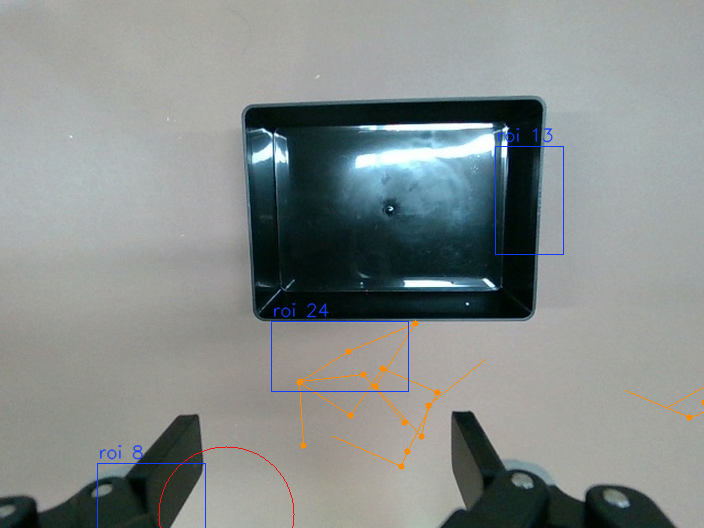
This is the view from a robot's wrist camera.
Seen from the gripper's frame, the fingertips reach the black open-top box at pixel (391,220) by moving 0.06m right, 0.07m up and 0.41m forward.
